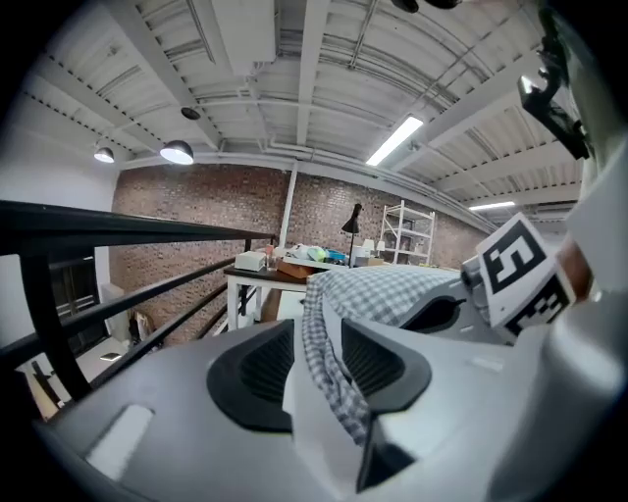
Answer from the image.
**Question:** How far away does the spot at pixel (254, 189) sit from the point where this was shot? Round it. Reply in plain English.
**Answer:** The distance from the camera to the spot at pixel (254, 189) is 284 centimetres.

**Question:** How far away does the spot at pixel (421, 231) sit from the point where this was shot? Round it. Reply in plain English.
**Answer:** The distance from the camera to the spot at pixel (421, 231) is 341 centimetres.

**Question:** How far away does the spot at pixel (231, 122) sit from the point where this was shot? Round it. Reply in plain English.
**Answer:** The distance from the camera to the spot at pixel (231, 122) is 204 centimetres.

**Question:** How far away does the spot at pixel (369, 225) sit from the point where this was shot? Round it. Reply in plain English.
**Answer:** The distance from the camera to the spot at pixel (369, 225) is 321 centimetres.

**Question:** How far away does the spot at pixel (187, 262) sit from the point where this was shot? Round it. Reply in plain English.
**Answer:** The distance from the camera to the spot at pixel (187, 262) is 272 centimetres.

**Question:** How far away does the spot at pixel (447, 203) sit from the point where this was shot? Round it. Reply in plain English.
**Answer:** The distance from the camera to the spot at pixel (447, 203) is 320 centimetres.

